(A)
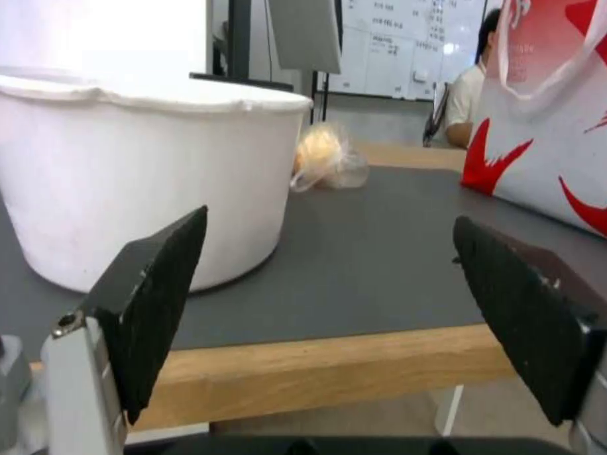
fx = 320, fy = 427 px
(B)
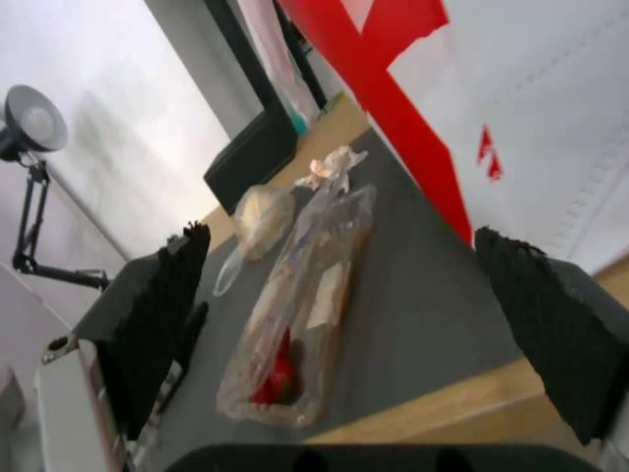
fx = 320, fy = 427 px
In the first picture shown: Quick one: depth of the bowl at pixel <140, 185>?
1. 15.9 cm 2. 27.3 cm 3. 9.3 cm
1
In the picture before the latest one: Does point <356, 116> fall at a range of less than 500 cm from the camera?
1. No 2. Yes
2
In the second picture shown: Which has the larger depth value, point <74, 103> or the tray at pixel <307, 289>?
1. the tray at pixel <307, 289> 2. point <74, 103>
2
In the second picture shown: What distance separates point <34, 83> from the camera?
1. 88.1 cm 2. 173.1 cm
1
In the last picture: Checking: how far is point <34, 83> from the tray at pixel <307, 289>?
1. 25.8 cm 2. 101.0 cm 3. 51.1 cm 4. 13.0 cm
2
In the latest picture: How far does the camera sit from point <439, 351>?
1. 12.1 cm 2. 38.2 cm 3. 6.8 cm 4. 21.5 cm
4
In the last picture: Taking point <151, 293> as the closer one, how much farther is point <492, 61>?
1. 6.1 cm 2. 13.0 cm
1
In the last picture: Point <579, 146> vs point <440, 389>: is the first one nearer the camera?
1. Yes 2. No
1
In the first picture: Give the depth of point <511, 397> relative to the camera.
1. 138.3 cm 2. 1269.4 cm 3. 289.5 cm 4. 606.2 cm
1
